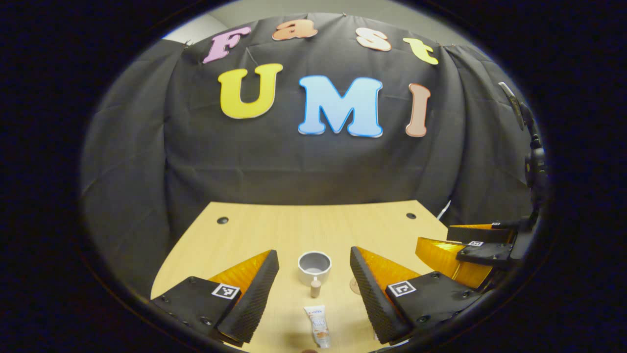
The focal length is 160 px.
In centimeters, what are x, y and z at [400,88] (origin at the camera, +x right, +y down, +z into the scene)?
(35.4, -41.8, 46.8)

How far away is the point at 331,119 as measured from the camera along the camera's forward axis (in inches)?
21.04

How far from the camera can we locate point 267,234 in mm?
481

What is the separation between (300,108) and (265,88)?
0.169 m

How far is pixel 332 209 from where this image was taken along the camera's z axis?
0.629 meters

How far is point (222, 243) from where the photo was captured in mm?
407

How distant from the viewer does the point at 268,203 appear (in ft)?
2.200

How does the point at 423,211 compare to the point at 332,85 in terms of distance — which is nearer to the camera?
the point at 332,85

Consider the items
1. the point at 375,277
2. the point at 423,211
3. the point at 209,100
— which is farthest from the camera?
the point at 423,211

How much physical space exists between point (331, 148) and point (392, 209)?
15.82 inches

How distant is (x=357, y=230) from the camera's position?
0.496 meters

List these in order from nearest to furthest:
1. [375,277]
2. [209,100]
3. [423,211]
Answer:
[375,277]
[209,100]
[423,211]

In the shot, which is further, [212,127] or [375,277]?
[212,127]

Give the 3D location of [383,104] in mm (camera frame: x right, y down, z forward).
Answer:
(270, -328, 504)

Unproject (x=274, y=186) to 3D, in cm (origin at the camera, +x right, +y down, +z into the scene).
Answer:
(-16.7, 3.6, 64.0)

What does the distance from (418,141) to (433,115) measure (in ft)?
0.554

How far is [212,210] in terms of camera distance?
1.892 ft

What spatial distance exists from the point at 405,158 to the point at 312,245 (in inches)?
20.88

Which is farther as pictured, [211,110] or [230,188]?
[230,188]

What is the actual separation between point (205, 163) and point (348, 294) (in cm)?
76.2

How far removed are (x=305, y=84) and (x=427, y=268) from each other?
31.51 inches

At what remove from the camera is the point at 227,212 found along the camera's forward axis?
578 mm

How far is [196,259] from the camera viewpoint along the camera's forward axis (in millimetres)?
311
